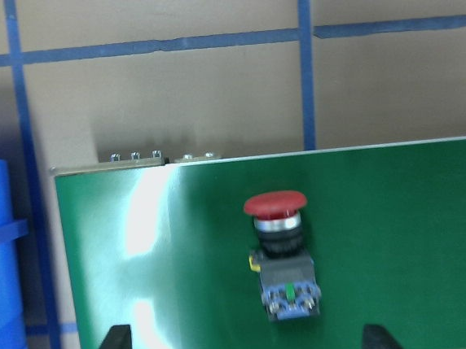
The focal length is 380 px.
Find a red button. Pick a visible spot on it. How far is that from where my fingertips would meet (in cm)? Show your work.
Where the fingertips would meet: at (250, 331), depth ≈ 16.0 cm
Red button: at (274, 205), depth ≈ 24.3 cm
Ahead = object depth - fingertip depth = 24.3 - 16.0 = 8.3 cm
Right of the fingertips ≈ 2.1 cm
Down from the fingertips ≈ -5.1 cm
Straight-line distance = √(ahead² + right² + down²) = √(8.3² + 2.1² + (-5.1)²) = 10.0 cm
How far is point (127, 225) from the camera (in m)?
0.265
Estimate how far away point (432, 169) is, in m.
0.255
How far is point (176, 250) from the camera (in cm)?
26.6
